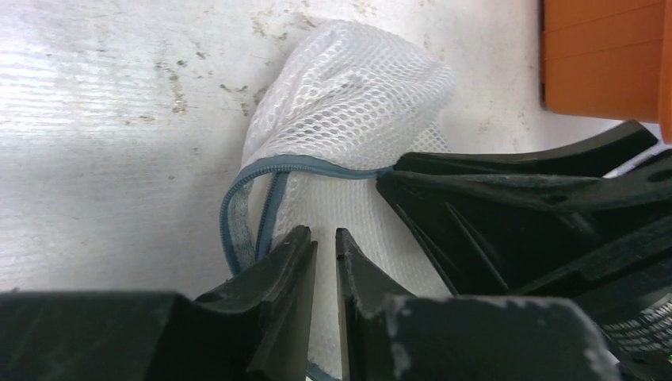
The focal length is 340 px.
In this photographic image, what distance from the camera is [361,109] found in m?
0.15

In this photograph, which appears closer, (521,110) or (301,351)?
(301,351)

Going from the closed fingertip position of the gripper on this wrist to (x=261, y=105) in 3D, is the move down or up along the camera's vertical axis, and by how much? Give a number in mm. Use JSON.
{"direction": "up", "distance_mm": 56}

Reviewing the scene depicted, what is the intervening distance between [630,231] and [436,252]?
7.6 centimetres

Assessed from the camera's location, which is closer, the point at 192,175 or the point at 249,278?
the point at 249,278

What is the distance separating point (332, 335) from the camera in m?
0.16

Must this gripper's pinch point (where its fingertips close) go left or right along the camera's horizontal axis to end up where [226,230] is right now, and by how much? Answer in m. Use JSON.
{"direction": "left", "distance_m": 0.042}

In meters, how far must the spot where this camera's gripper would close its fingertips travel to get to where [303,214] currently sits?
0.01

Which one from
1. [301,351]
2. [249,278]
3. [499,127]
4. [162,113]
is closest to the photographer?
[249,278]

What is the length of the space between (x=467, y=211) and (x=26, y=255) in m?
0.17

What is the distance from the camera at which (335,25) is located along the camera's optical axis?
0.537ft

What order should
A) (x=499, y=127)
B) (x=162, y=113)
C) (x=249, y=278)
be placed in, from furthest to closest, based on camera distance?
(x=499, y=127)
(x=162, y=113)
(x=249, y=278)

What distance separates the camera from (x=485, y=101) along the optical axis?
289 mm

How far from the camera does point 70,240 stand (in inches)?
4.91

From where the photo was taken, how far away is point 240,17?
0.507ft

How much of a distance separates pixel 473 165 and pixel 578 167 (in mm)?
48

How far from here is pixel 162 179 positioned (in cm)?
14.2

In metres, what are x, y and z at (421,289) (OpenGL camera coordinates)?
(0.052, -0.056, -0.205)

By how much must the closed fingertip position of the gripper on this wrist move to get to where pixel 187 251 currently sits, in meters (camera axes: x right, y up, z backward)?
(-0.060, -0.008, -0.002)

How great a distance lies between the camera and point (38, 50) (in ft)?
0.37

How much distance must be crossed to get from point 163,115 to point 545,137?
381 millimetres

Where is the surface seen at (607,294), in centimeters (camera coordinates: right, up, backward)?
(10.3, -3.7, -12.7)

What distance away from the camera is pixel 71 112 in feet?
0.40

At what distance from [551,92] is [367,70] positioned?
27.3 centimetres

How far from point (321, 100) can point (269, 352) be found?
0.11 m

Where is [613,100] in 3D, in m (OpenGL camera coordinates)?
(0.241, 0.081, -0.292)
